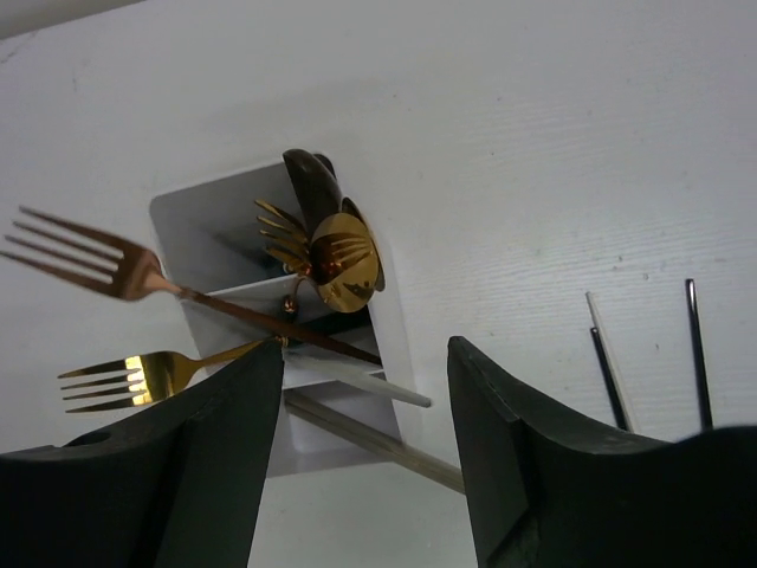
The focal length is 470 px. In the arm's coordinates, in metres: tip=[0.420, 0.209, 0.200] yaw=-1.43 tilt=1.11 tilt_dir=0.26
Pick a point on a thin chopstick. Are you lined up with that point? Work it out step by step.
Thin chopstick: at (703, 393)
Where the gripper would land if it went straight down: (431, 371)
Gap right in the image ≈ 0.161 m
Gap up in the image ≈ -0.017 m
Image right, in the arm's axes = (cos(yaw), sin(yaw)) = (cos(-1.43), sin(-1.43)) = (0.140, -0.990)
Image up, in the arm's axes = (-sin(yaw), cos(yaw)) = (0.990, 0.140)
Move = gap right * image right + gap up * image up = 0.161 * (0.140, -0.990) + (-0.017) * (0.990, 0.140) = (0.006, -0.162) m
Target = tip + move = (0.420, 0.209) + (0.006, -0.162) = (0.426, 0.047) m
Distance to move = sqrt(0.006^2 + (-0.162)^2) = 0.162 m
Lined up (within 0.02 m)? 0.162 >= 0.02, so no
